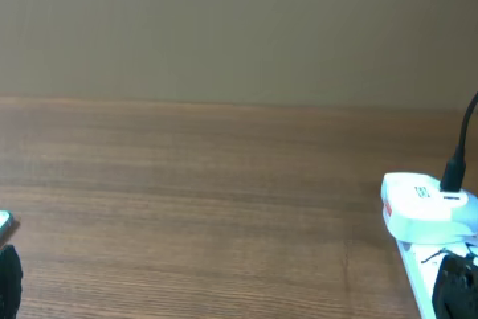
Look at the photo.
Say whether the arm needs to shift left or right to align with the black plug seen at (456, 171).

right

